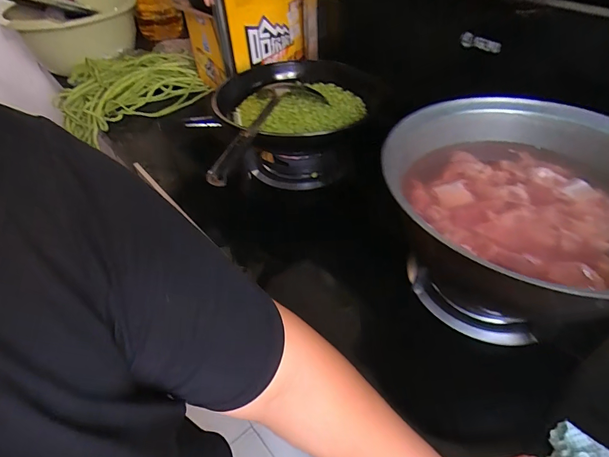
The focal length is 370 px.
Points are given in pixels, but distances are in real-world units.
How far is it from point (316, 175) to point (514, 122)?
1.167 ft

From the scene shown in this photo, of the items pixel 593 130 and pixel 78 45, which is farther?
pixel 78 45

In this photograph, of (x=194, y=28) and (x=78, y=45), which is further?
(x=78, y=45)

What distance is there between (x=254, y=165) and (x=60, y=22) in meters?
0.889

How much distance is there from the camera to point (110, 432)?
0.603ft

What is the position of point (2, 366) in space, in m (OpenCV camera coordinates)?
(-0.118, 0.054, 0.147)

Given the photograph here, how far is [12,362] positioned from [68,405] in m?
0.032

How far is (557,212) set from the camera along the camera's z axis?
47.9cm

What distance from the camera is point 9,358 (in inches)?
5.84

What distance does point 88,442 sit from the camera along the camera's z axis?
0.174m

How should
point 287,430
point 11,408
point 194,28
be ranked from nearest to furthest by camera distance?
1. point 11,408
2. point 287,430
3. point 194,28

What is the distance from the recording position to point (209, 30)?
0.951m

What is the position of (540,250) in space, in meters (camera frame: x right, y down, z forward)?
(0.278, 0.025, 0.440)

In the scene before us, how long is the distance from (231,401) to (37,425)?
14.0 cm

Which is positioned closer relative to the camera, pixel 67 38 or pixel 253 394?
pixel 253 394

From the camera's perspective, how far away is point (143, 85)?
1097 mm

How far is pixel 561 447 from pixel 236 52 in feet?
3.804

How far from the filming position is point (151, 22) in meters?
1.589

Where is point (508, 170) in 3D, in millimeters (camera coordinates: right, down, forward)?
(290, -82, 532)

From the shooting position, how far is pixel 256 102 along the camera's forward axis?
30.94 inches

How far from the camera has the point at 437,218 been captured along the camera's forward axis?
476 millimetres

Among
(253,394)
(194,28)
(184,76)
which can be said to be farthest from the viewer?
(184,76)

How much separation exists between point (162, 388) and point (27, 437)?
0.094m
